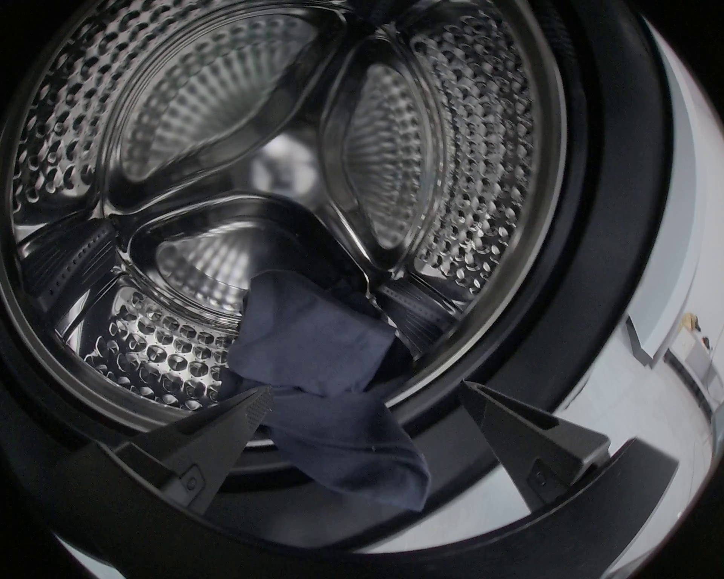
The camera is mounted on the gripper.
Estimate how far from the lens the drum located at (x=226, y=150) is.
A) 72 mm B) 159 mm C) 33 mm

B

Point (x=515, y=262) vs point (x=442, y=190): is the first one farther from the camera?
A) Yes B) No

B

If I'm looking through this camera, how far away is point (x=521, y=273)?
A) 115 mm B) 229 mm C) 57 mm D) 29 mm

A

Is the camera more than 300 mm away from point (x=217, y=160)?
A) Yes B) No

B

